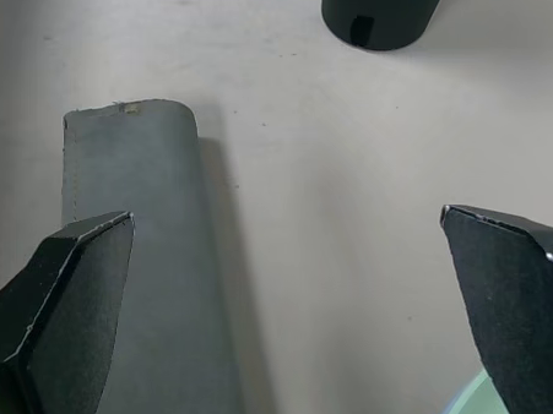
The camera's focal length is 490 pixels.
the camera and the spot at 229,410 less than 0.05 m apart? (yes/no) no
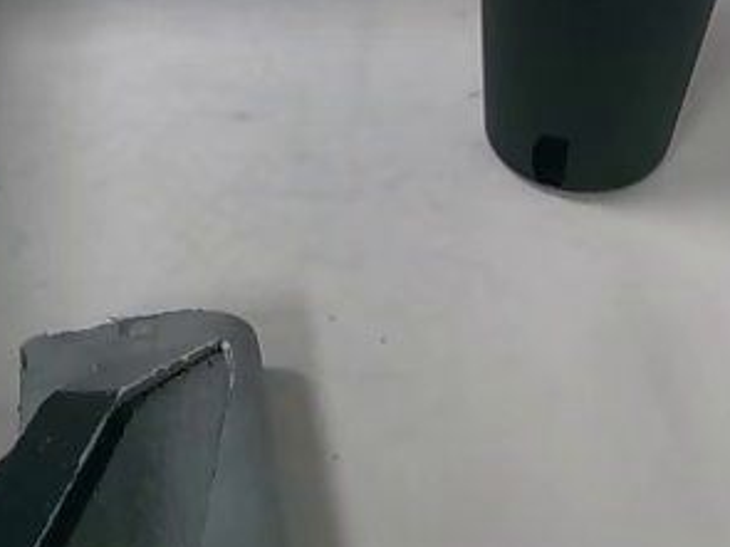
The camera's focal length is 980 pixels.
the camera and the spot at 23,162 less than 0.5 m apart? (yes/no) yes
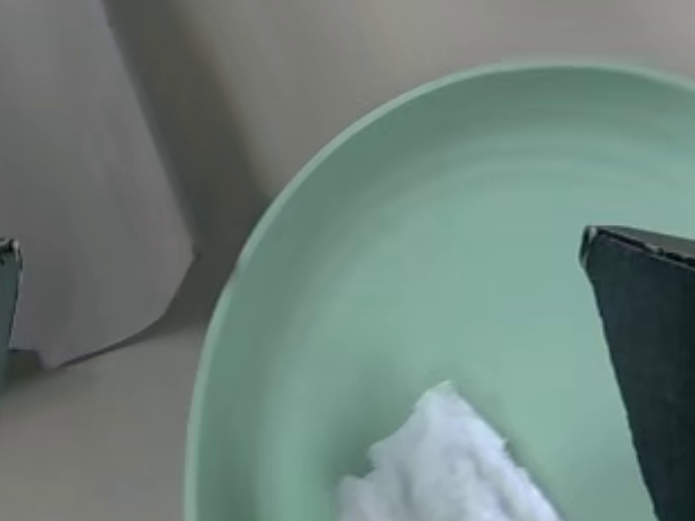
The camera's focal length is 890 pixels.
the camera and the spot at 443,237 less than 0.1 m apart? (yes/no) no
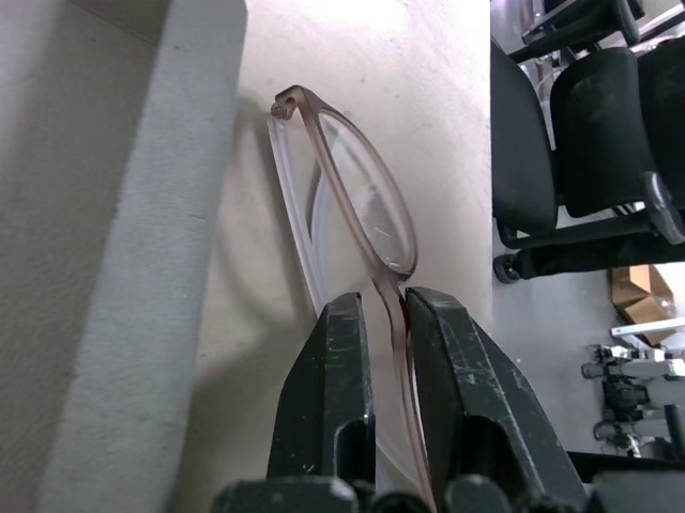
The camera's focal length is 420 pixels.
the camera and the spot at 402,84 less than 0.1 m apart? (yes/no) no
